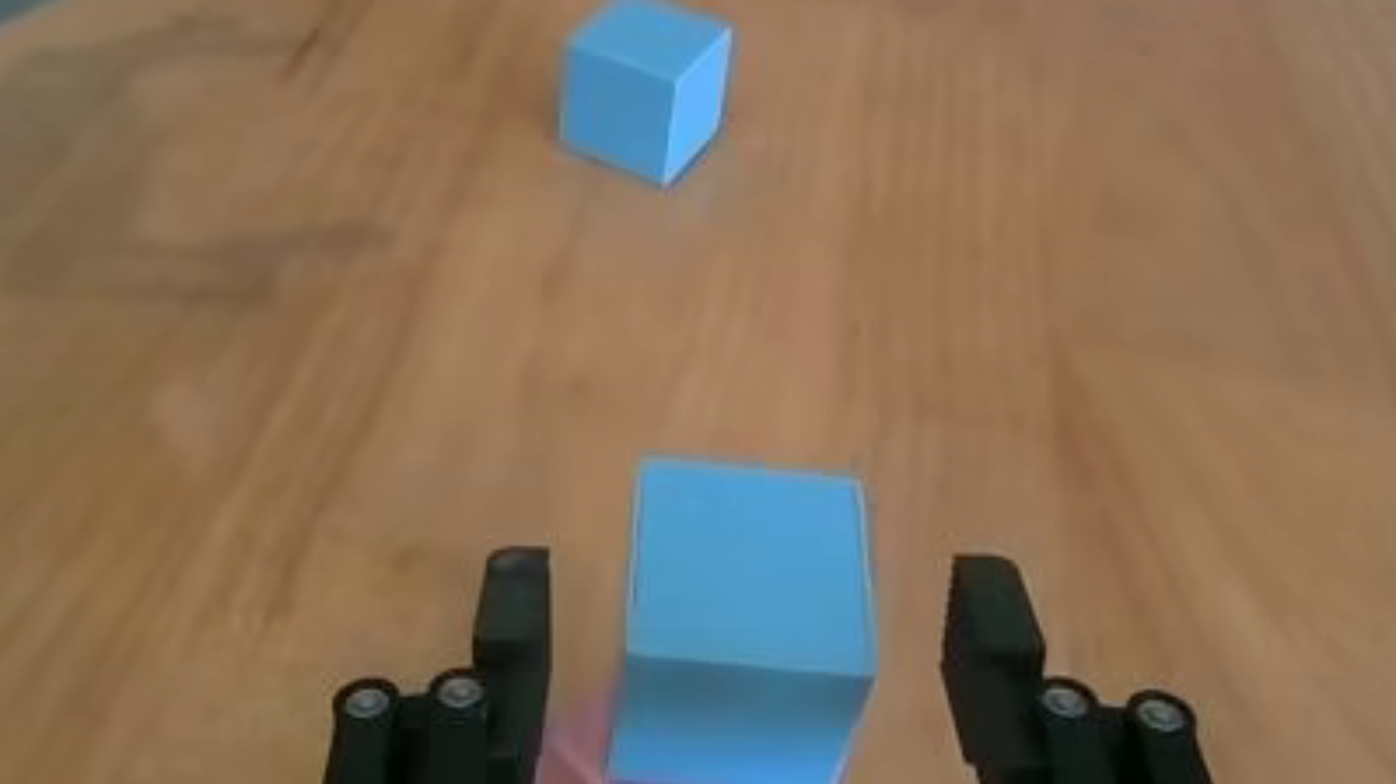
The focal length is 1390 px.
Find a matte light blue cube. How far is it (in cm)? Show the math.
Pixel: (750, 635)
Opposite edges: (627, 617), (877, 644)
Size in pixels = √((877 - 627)² + (644 - 617)²) = 251 px
True size ≈ 3.0 cm
Distance = focal length · true size / size in pixels = 1390 · 3.0 / 251 = 16.6 cm
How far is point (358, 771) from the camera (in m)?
0.132
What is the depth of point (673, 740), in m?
0.167
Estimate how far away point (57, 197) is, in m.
0.308
